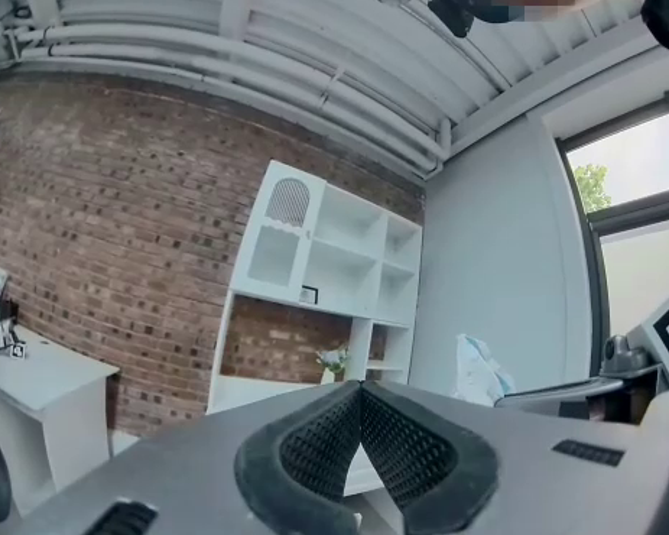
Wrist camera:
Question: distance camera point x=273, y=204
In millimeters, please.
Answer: 997 millimeters

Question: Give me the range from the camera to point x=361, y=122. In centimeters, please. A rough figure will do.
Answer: 132 centimeters

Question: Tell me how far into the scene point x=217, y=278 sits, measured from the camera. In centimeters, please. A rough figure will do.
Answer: 112 centimeters

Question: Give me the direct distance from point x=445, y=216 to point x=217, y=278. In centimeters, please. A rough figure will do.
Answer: 166 centimeters

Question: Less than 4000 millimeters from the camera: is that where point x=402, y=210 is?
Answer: yes

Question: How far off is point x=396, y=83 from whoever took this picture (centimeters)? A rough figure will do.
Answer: 131 centimeters

